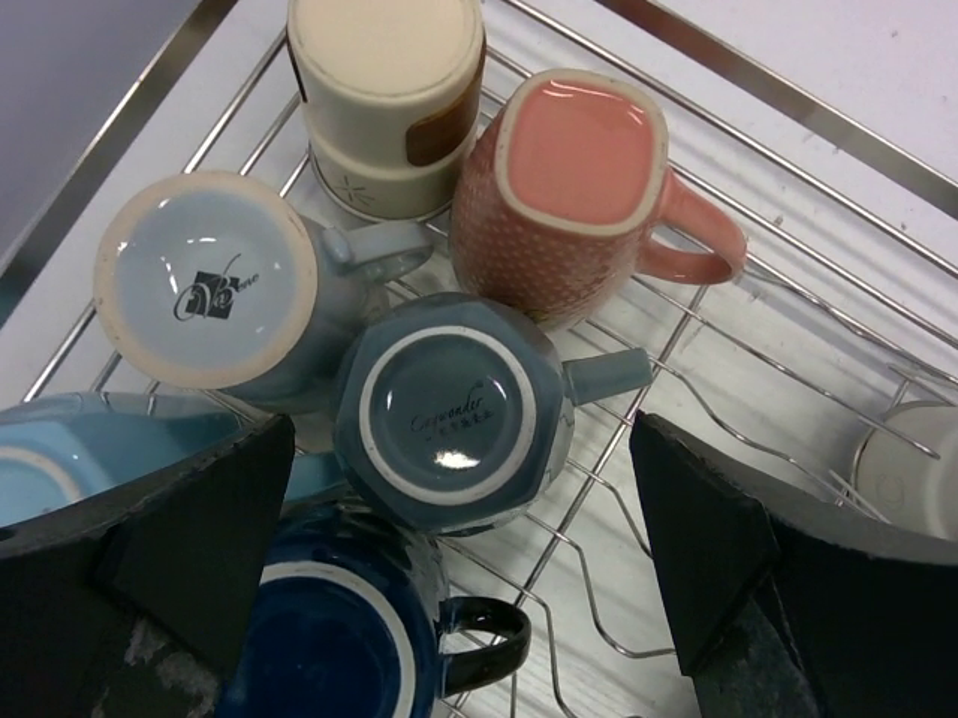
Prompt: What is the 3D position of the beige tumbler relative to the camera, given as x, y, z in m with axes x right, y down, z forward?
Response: [-0.033, -0.087, 0.189]

